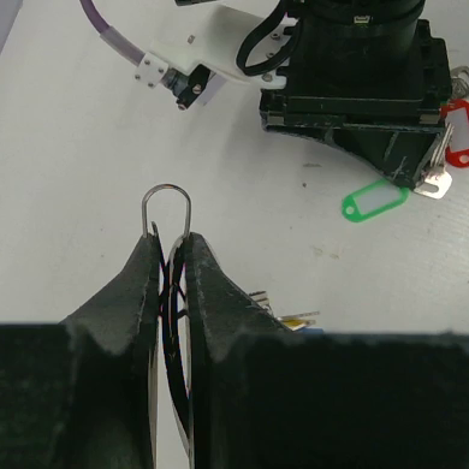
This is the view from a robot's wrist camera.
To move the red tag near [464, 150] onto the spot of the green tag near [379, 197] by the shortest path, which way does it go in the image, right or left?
left
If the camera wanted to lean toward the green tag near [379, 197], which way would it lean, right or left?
right
